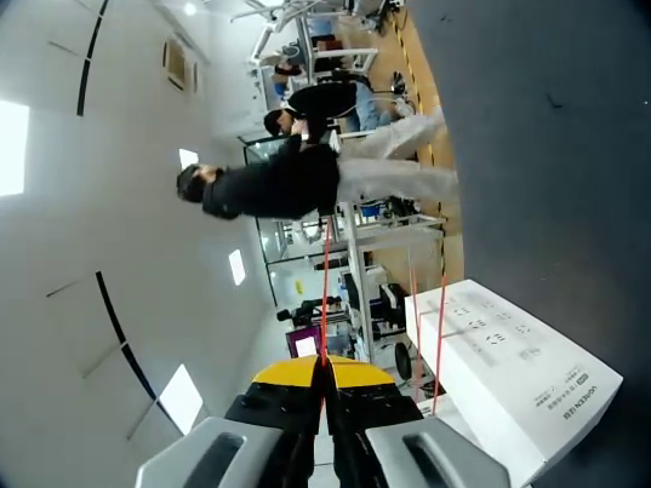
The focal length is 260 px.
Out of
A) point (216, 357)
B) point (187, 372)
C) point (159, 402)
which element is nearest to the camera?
point (159, 402)

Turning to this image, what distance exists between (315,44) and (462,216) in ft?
14.75

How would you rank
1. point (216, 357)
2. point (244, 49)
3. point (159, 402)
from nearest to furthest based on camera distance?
point (159, 402) → point (216, 357) → point (244, 49)

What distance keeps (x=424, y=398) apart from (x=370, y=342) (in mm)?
1461

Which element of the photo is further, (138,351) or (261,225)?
(261,225)

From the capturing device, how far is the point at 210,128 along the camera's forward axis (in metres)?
3.95

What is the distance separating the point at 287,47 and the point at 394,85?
132.7 centimetres

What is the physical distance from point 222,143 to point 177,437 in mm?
4874

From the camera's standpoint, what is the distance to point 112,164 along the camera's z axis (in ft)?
5.20

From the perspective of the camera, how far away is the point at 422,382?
85.63 inches

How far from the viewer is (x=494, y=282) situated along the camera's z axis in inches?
10.93

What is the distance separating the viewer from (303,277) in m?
5.85

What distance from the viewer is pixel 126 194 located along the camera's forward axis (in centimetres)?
181.3

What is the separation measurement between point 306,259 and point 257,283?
4.204 ft

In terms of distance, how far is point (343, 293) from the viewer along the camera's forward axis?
2.00m

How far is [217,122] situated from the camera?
399.6 cm

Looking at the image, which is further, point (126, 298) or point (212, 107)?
point (212, 107)

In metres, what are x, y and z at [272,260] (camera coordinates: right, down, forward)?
(-1.241, 0.394, 5.863)

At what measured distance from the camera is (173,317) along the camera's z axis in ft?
7.66

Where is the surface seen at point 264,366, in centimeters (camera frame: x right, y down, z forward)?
(-102.9, 207.9, 391.1)

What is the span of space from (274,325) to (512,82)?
5.74 metres

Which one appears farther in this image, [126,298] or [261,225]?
[261,225]

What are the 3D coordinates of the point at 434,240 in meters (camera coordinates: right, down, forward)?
(0.939, -0.033, 2.065)
